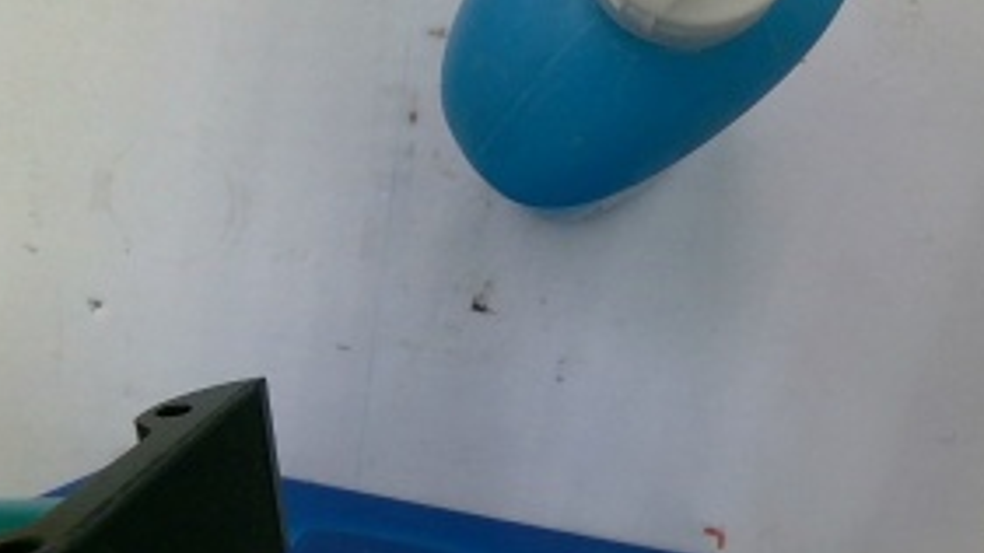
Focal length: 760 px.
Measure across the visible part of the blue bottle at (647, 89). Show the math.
True size ≈ 6.1 cm
Edge pixels: (442, 89), (772, 89)
Size in pixels = 772 - 442 = 330 px
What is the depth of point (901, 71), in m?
0.28
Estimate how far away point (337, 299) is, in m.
0.30
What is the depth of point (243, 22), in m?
0.28
